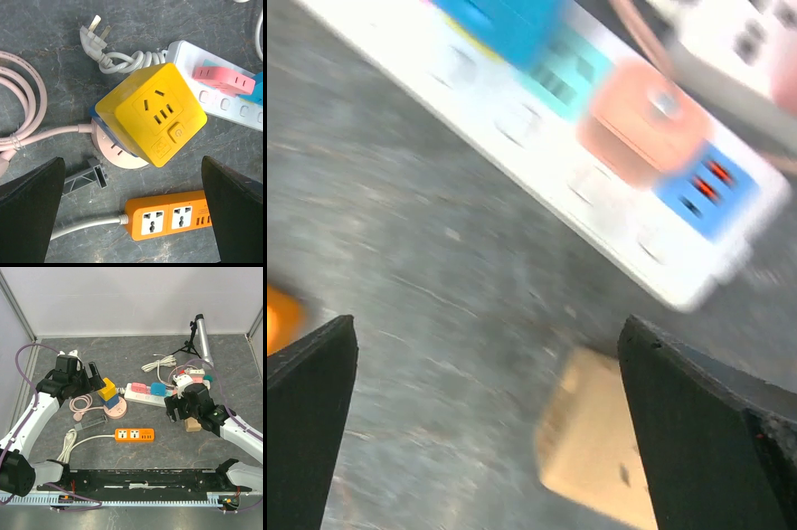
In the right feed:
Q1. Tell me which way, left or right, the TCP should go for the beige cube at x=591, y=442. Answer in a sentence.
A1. I'd say right.

